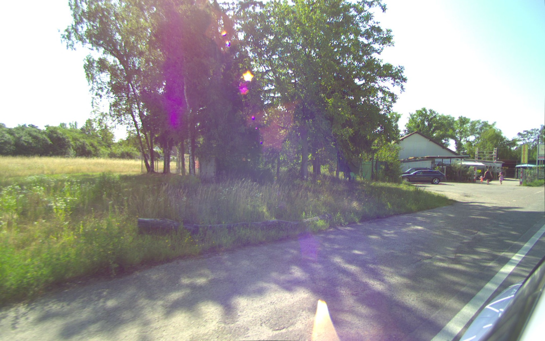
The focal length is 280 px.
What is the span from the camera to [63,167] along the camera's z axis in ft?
74.7

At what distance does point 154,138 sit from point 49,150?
48.7 meters

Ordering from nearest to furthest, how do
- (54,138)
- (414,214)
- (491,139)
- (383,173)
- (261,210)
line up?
1. (261,210)
2. (414,214)
3. (383,173)
4. (54,138)
5. (491,139)

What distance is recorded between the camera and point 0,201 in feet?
19.1

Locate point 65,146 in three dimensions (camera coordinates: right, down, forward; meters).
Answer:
(-43.83, -4.29, 60.71)

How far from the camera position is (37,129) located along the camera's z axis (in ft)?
205

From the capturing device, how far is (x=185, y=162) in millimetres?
25855

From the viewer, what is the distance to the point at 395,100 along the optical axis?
709 inches

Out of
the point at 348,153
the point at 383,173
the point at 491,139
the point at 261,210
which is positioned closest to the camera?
the point at 261,210

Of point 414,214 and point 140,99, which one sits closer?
point 414,214

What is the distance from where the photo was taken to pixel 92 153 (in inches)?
2617

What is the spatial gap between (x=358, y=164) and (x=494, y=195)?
8.82 metres

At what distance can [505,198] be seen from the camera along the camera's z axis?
1530 cm

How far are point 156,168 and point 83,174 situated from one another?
8.64m

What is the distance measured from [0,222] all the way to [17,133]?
216ft

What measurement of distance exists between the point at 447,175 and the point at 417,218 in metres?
33.0

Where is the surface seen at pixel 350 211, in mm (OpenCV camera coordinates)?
(2651, 1366, 9091)

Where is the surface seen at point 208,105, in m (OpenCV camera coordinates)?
(-2.89, -2.86, 13.55)

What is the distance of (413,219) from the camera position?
28.0ft

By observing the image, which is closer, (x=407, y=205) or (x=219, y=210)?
(x=219, y=210)

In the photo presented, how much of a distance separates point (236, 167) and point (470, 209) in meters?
10.2

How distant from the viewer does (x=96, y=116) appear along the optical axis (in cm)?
2394

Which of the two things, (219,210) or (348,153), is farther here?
(348,153)
